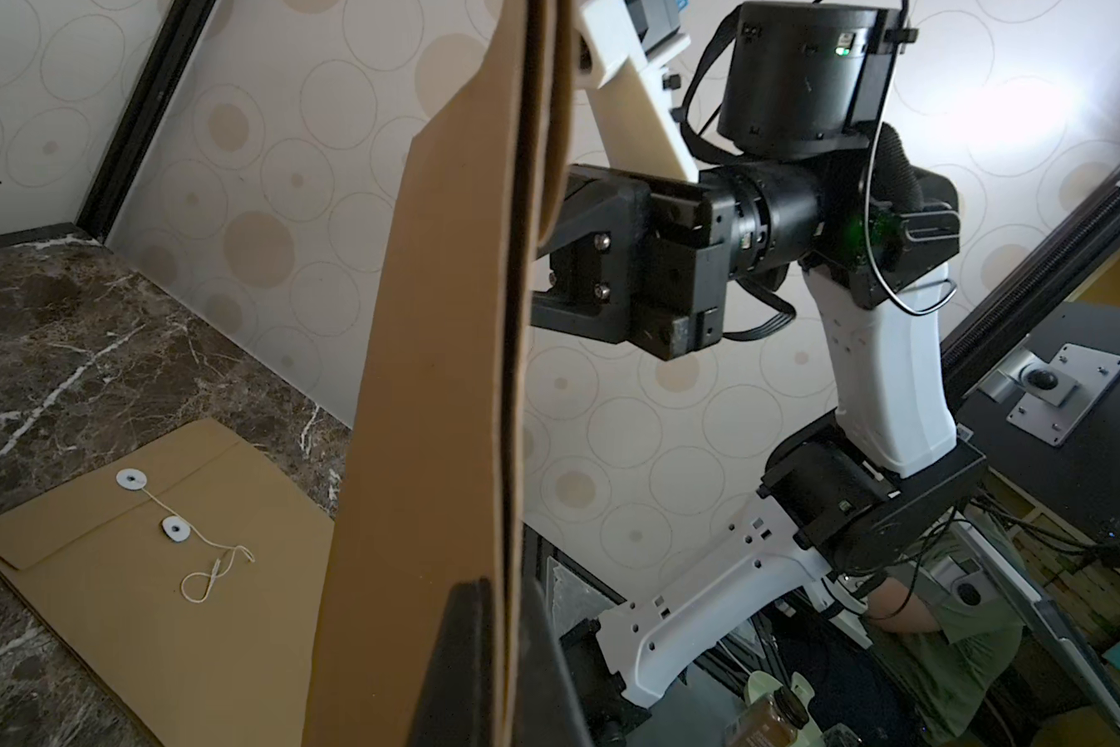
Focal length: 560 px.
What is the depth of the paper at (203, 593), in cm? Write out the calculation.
Actual span ≈ 23.1 cm
Endpoints: (103, 685), (307, 499)
Apparent span = √((307 − 103)² + (685 − 499)²) = 276 px
Distance = focal length × actual span / apparent span = 560 × 23.1 / 276 = 46.9 cm
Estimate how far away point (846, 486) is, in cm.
42.0
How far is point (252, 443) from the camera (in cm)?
63.7
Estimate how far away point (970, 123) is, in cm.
64.5
